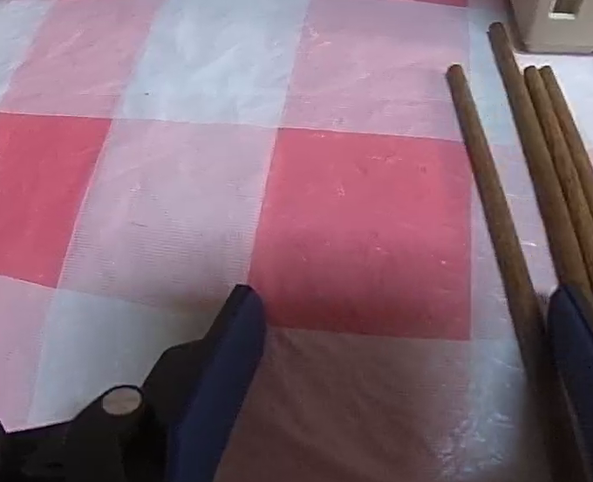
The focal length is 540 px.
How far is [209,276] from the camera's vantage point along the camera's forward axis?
0.140 meters

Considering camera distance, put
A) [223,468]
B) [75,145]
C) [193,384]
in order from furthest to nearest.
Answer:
1. [75,145]
2. [223,468]
3. [193,384]

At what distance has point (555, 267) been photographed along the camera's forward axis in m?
0.127

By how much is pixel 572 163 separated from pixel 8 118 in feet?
0.621

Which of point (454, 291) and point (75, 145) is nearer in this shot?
point (454, 291)

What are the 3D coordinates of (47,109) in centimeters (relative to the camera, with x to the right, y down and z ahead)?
(-9.0, -4.2, 17.2)

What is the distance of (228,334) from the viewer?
10.5 cm

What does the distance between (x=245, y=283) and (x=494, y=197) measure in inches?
2.75

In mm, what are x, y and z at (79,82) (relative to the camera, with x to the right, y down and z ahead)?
(-79, -52, 175)

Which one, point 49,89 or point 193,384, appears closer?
point 193,384

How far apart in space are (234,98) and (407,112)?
54 mm

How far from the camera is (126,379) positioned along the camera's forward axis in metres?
0.132

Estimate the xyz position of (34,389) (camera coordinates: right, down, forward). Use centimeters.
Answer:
(-7.4, 4.3, 13.4)

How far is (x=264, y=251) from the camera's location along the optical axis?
0.141 meters

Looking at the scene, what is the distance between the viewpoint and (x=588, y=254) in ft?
0.409

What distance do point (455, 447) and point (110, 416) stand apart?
0.250 feet

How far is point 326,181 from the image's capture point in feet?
0.482

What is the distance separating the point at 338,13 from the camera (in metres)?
0.173

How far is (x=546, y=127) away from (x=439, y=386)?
3.17 inches

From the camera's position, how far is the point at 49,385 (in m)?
0.134

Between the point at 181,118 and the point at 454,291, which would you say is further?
the point at 181,118

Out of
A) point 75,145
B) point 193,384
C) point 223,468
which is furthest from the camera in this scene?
point 75,145

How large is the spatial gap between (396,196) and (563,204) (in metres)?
0.046
